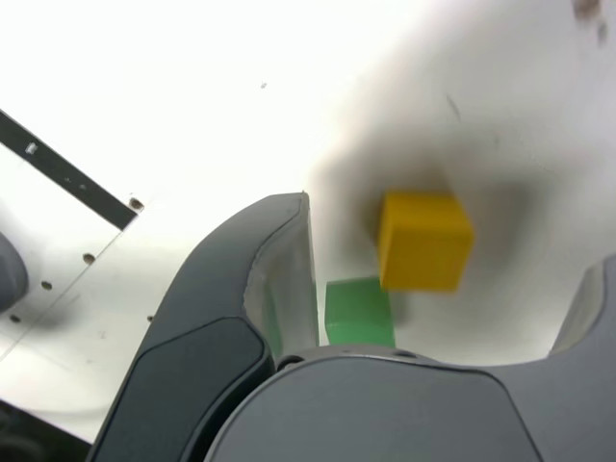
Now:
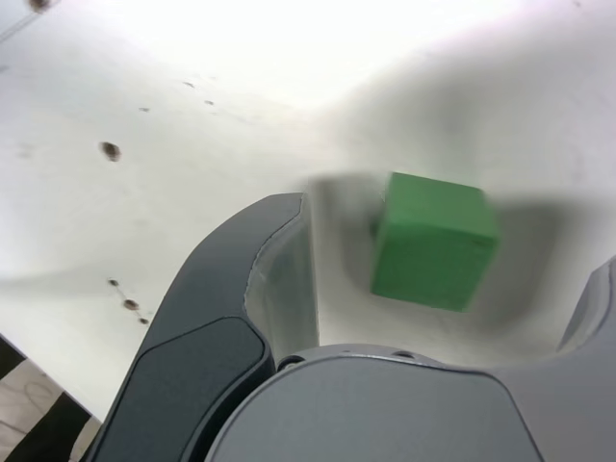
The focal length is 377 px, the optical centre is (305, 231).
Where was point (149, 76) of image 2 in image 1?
[162, 276]
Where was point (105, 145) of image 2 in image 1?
[149, 318]
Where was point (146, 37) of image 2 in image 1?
[154, 258]
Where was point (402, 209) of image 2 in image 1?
[332, 316]
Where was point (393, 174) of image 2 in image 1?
[328, 285]
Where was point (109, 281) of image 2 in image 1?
hidden
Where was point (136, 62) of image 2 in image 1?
[152, 271]
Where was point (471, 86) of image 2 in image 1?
[347, 227]
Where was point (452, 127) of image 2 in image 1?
[349, 250]
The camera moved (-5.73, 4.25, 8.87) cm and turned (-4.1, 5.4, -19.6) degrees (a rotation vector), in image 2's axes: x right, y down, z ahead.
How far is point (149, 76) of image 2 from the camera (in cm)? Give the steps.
In image 1: (162, 276)
Lens distortion: small
Corrected for the turn = (162, 276) rotated by (4.1, -5.4, 19.6) degrees = (118, 192)
Shift in y = 192 - 76 = 116 px
Pixels from centre = 192 - 231 = -39 px
Depth = (focal length * move down - pixels from centre * move ahead) / shift = (377 * 4.25 - (-39) * 8.87) / 116 = (1602.25 - (-345.93)) / 116 = 1948.18 / 116 = 16.8 cm
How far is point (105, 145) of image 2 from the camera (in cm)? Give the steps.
In image 1: (149, 318)
Lens distortion: small
Corrected for the turn = (149, 318) rotated by (4.1, -5.4, 19.6) degrees = (91, 229)
Shift in y = 229 - 145 = 84 px
Pixels from centre = 229 - 231 = -2 px
Depth = (focal length * move down - pixels from centre * move ahead) / shift = (377 * 4.25 - (-2) * 8.87) / 84 = (1602.25 - (-17.74)) / 84 = 1619.99 / 84 = 19.3 cm
